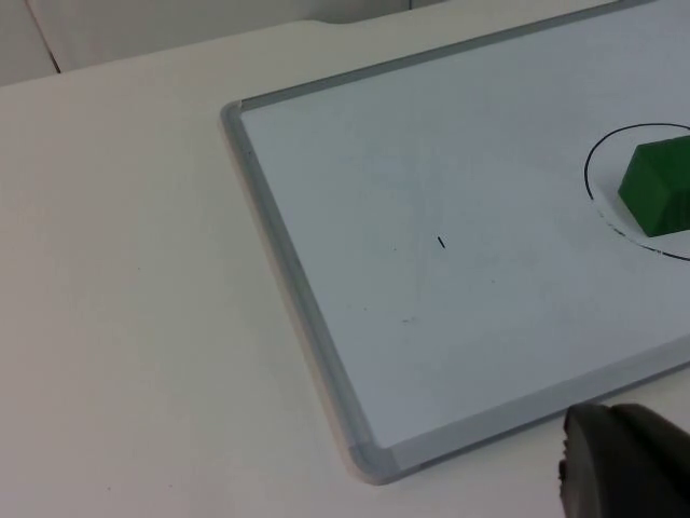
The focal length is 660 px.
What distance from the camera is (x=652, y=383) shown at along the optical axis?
1.407 feet

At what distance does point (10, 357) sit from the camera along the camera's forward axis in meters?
0.466

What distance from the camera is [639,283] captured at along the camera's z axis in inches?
18.76

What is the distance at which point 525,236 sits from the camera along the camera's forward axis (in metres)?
0.511

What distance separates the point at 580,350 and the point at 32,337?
0.382 meters

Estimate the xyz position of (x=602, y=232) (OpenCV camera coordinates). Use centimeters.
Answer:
(19.3, -2.9, 50.9)

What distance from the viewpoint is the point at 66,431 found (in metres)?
0.428

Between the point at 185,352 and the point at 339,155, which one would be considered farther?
the point at 339,155

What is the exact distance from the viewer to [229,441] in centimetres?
41.7

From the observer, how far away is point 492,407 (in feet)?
1.381

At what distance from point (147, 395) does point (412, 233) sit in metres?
0.229

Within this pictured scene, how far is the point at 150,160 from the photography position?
1.955 feet

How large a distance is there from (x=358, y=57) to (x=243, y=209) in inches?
9.29

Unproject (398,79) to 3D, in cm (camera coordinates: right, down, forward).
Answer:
(4.7, -18.8, 65.1)

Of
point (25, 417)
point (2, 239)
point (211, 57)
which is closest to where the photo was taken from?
point (25, 417)

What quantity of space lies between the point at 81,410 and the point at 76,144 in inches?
11.21

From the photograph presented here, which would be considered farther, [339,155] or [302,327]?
[339,155]

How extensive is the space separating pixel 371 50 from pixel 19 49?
0.351 m

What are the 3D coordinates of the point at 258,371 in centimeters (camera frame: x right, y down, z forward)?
(-6.2, 6.8, 44.8)

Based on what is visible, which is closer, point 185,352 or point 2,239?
point 185,352

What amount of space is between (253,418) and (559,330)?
214mm

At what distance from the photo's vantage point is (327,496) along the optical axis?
1.283 feet

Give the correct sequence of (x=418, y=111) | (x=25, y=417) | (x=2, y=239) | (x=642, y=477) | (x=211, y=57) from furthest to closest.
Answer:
1. (x=211, y=57)
2. (x=418, y=111)
3. (x=2, y=239)
4. (x=25, y=417)
5. (x=642, y=477)
